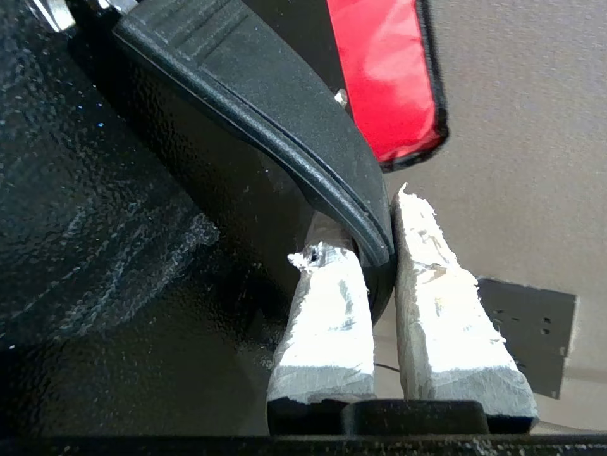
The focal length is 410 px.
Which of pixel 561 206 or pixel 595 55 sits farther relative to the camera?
pixel 561 206

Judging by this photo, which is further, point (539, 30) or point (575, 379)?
point (575, 379)

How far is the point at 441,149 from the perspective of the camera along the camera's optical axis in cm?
33.5

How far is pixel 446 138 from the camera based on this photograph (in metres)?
0.326

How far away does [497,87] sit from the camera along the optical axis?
284mm

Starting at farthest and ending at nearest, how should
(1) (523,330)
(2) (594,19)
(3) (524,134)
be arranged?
(1) (523,330) > (3) (524,134) > (2) (594,19)

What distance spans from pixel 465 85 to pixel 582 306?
0.247m

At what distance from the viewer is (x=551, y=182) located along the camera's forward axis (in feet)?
1.009

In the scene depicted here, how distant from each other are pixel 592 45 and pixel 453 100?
3.74 inches

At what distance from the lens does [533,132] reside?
11.45 inches

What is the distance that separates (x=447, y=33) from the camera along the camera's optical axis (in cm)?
27.8

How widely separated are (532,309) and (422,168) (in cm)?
19.0

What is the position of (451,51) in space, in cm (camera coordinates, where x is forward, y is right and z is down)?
(28.3, 10.7, -12.7)

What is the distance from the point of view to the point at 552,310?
1.259ft

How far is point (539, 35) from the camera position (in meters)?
0.251

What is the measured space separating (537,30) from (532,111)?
5.6 centimetres

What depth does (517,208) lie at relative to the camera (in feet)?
1.102

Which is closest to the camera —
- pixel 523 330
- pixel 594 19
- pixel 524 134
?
pixel 594 19

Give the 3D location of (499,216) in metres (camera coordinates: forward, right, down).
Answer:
(0.350, 0.176, -0.010)

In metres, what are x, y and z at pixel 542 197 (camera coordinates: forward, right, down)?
(0.319, 0.198, -0.025)

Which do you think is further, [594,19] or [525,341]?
[525,341]

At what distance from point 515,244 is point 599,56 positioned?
0.567 feet

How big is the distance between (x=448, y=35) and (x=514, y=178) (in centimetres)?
12.6
